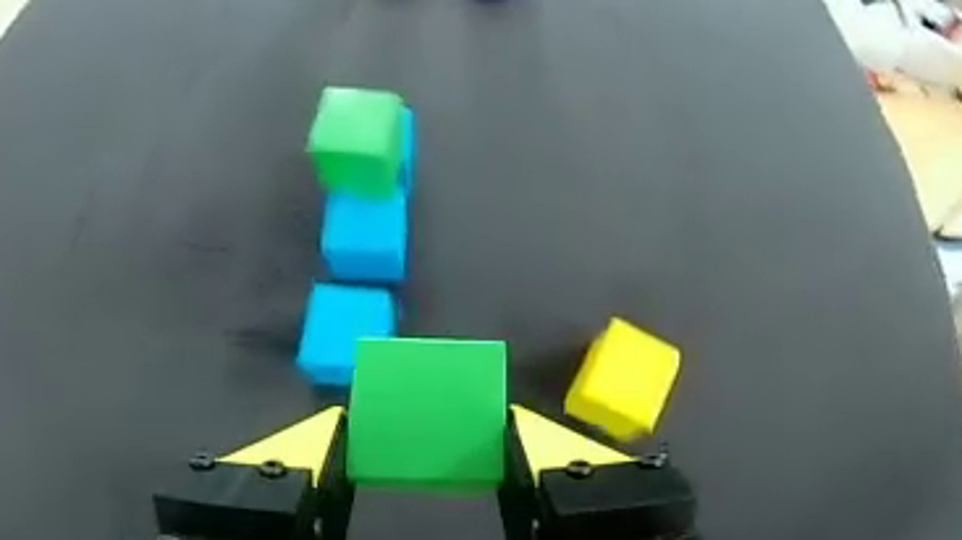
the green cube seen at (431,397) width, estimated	31 millimetres
